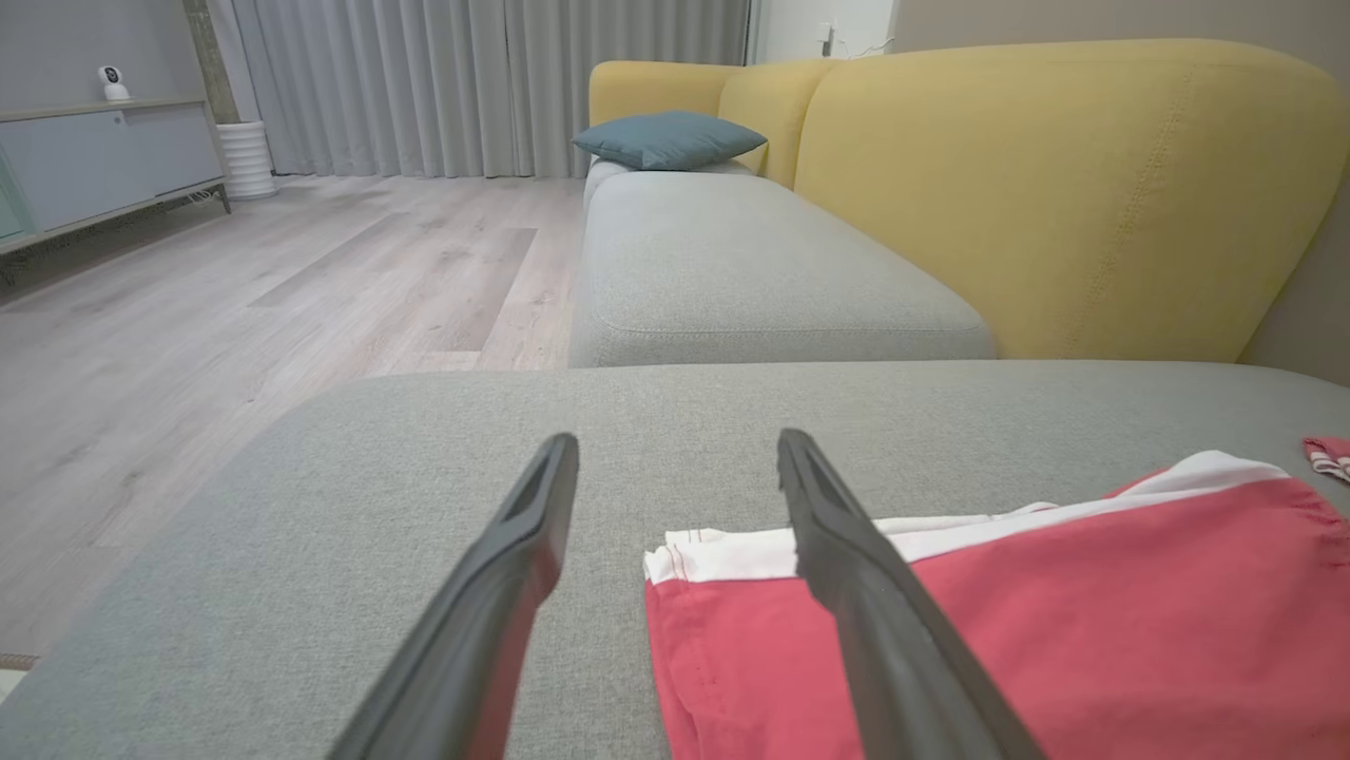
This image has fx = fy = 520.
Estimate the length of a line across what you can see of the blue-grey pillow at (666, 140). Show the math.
Real size ≈ 64.8 cm
Opposite edges: (573, 140), (766, 140)
Size in the image = 766 − 573 = 193 px
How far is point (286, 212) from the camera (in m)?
2.41
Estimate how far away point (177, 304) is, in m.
1.43
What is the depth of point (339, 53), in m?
2.97
